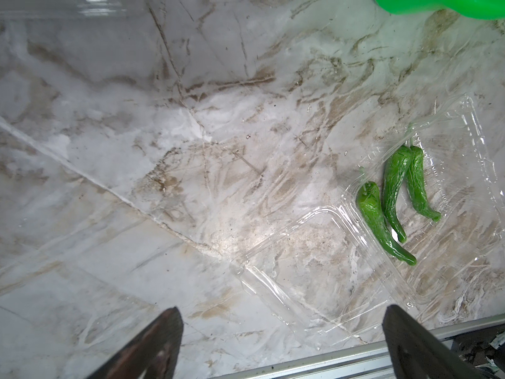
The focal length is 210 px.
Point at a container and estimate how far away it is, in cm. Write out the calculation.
Position in the image: (322, 273)
Edge pixels: (288, 324), (486, 153)
Size in pixels = sqrt((486 - 288)^2 + (324 - 153)^2) = 262 px
Actual size ≈ 32.1 cm
Distance from the camera = focal length * actual size / size in pixels = 210 * 32.1 / 262 = 25.7 cm
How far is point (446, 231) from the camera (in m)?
0.286
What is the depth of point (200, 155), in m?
0.196
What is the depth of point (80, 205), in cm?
18.7
